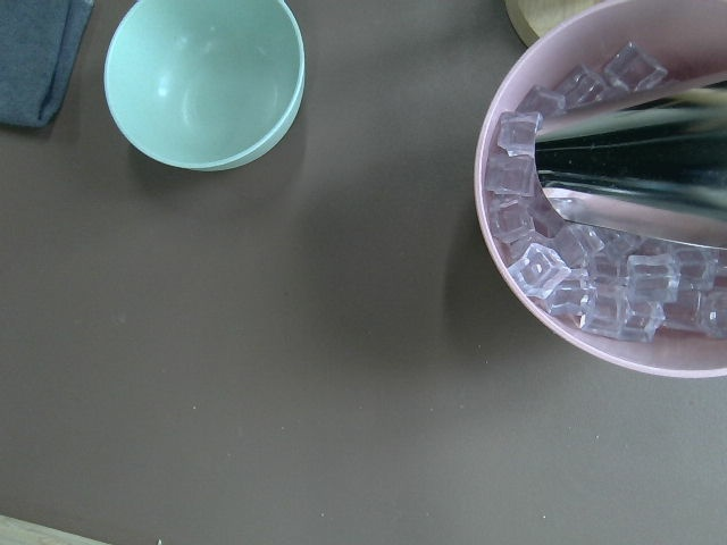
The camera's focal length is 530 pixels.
Which is nearest the camera out of the spot at [103, 49] and the spot at [616, 317]?
The spot at [616, 317]
How far from the camera would you say the spot at [659, 400] is?
About 34 cm
I want to know how far the spot at [210, 330] is from the camera.
About 38 cm
